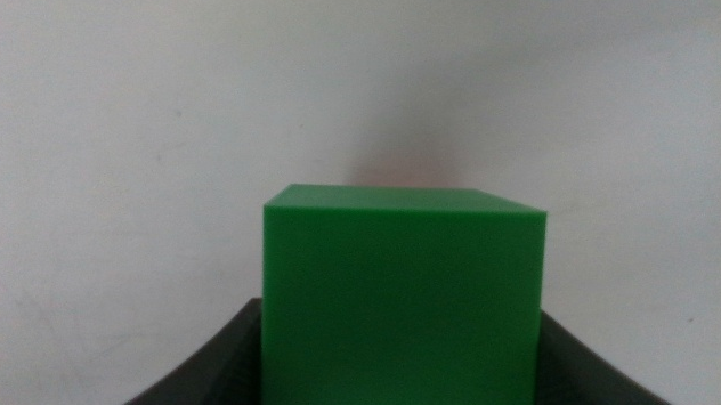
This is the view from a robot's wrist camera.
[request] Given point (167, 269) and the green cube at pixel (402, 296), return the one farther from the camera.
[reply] I think point (167, 269).
